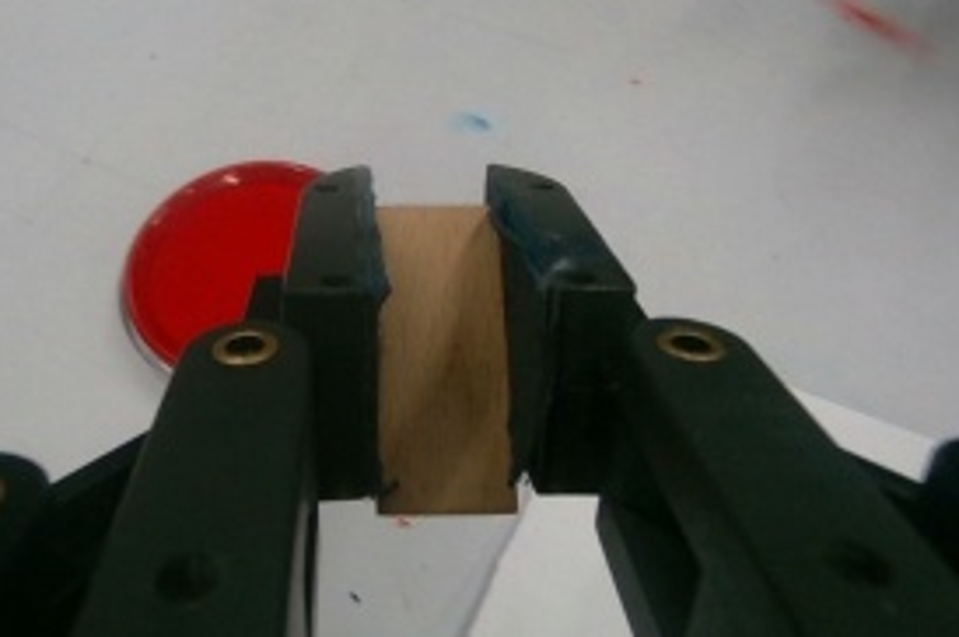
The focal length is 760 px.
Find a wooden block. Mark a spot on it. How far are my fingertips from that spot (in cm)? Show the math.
Where the fingertips would meet: pixel (422, 251), depth ≈ 10.8 cm
Wooden block: pixel (442, 337), depth ≈ 9.5 cm
Ahead = object depth − fingertip depth = 9.5 − 10.8 = -1.3 cm
Right of the fingertips ≈ 0.2 cm
Down from the fingertips ≈ 1.1 cm
Straight-line distance = √(ahead² + right² + down²) = √((-1.3)² + 0.2² + 1.1²) = 1.7 cm
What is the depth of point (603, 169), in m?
0.251
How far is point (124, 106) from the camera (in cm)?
28.2
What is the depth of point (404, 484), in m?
0.090
